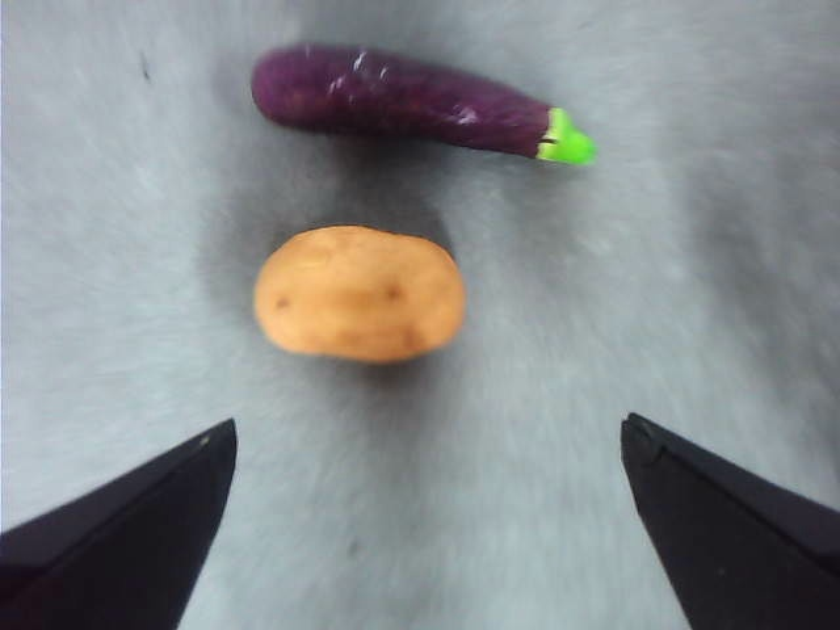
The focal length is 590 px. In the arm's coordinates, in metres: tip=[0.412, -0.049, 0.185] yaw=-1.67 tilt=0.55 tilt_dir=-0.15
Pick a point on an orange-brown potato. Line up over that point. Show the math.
Orange-brown potato: at (361, 293)
Where the gripper would land: (419, 434)
Offset right in the image ≈ -0.026 m
Offset up in the image ≈ 0.059 m
Image right, in the arm's axes = (cos(yaw), sin(yaw)) = (cos(-1.67), sin(-1.67)) = (-0.099, -0.995)
Image up, in the arm's axes = (-sin(yaw), cos(yaw)) = (0.995, -0.099)
Move = offset right × image right + offset up × image up = -0.026 × (-0.099, -0.995) + 0.059 × (0.995, -0.099) = (0.061, 0.020) m
Target = tip + move = (0.412, -0.049) + (0.061, 0.020) = (0.473, -0.029) m
Length of the move = √(0.061² + 0.020²) = 0.064 m
Already lined up (within 0.02 m)? 0.064 ≥ 0.02, so no
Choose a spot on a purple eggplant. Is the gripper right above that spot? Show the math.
Purple eggplant: at (408, 104)
Where the gripper would land: (419, 434)
Offset right in the image ≈ -0.006 m
Offset up in the image ≈ 0.158 m
Image right, in the arm's axes = (cos(yaw), sin(yaw)) = (cos(-1.67), sin(-1.67)) = (-0.099, -0.995)
Image up, in the arm's axes = (-sin(yaw), cos(yaw)) = (0.995, -0.099)
Move = offset right × image right + offset up × image up = -0.006 × (-0.099, -0.995) + 0.158 × (0.995, -0.099) = (0.158, -0.010) m
Target = tip + move = (0.412, -0.049) + (0.158, -0.010) = (0.570, -0.059) m
Length of the move = √(0.158² + (-0.010)²) = 0.158 m
Lined up (within 0.02 m)? 0.158 ≥ 0.02, so no
